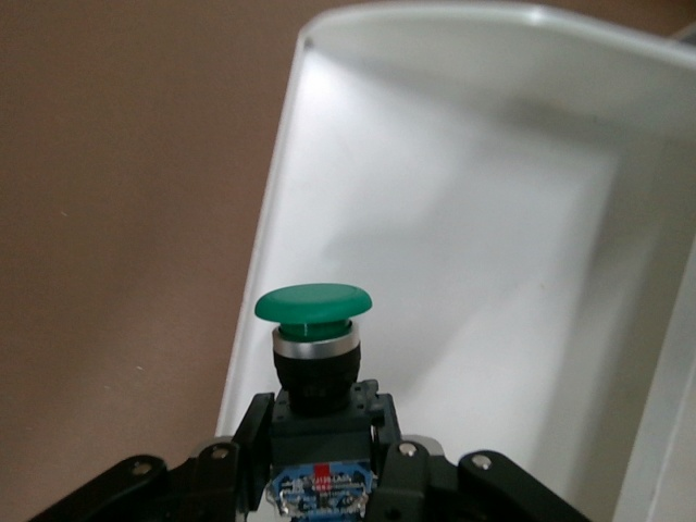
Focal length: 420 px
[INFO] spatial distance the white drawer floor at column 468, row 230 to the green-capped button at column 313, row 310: 4.4 in.
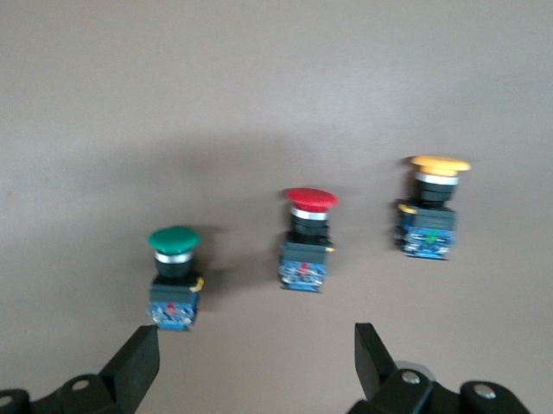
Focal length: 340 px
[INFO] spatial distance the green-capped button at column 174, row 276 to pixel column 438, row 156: 9.1 in.
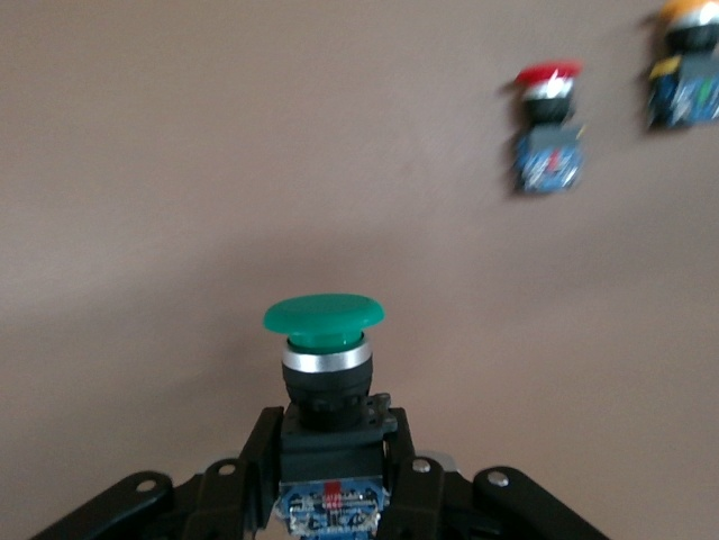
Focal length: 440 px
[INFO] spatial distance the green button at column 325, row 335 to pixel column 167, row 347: 8.9 in.
